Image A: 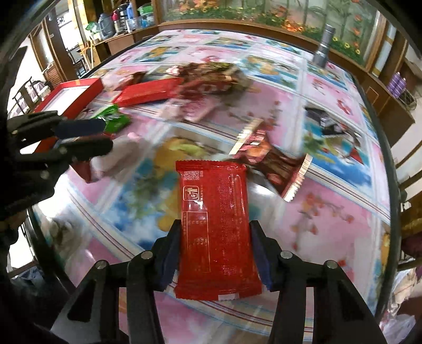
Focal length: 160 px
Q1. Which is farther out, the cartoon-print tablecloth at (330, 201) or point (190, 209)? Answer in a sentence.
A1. The cartoon-print tablecloth at (330, 201) is the more distant one.

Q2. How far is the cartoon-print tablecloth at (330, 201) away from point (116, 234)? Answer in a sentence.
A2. It comes to 0.21m.

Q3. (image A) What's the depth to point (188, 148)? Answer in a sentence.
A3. That's 0.16m.

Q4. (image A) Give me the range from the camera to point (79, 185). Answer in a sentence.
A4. Its depth is about 0.14m.

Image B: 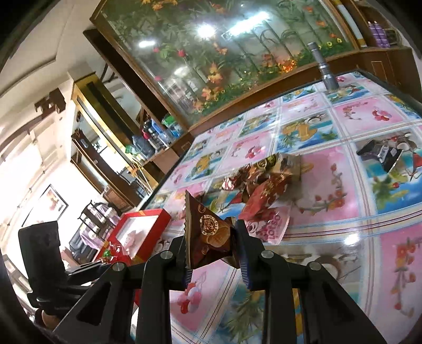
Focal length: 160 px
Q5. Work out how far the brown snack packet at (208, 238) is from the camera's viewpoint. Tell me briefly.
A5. Approximately 0.09m.

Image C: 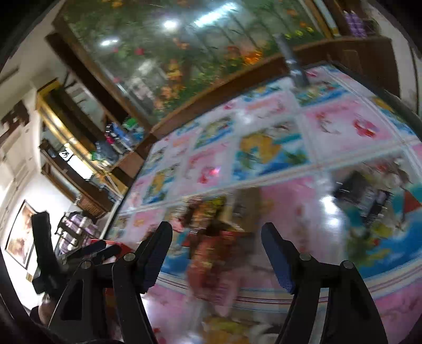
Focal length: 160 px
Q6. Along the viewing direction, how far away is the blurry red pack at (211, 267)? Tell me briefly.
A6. About 0.13m from the camera.

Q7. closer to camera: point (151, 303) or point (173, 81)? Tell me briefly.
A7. Looks like point (151, 303).

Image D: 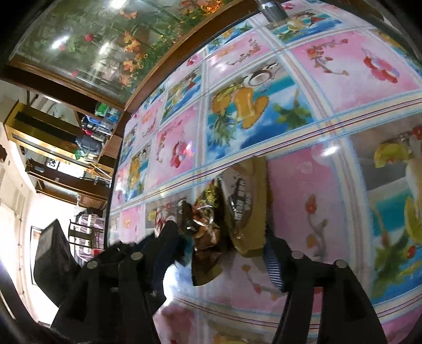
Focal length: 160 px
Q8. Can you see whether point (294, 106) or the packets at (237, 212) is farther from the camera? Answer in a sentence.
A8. That's point (294, 106).

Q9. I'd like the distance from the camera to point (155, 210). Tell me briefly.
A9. 0.24m, roughly.

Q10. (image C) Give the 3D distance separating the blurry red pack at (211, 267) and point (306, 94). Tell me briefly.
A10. 0.38m

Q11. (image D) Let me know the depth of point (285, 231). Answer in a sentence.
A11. That's 0.11m.

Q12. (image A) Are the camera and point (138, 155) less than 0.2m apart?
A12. Yes

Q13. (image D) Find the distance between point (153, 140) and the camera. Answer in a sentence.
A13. It's about 0.33m away.

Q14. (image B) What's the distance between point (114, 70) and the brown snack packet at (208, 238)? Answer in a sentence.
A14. My estimate is 2.11m.

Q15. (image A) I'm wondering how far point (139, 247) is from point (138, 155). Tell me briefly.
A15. Roughly 0.10m.

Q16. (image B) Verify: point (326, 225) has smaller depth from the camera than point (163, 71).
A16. Yes

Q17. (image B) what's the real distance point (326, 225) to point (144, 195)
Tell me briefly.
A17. Best guess: 4.27m.

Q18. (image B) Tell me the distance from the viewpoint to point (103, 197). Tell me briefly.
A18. About 4.20m.

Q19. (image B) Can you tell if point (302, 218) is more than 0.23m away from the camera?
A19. No

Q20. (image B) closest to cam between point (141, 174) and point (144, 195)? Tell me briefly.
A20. Going with point (141, 174).

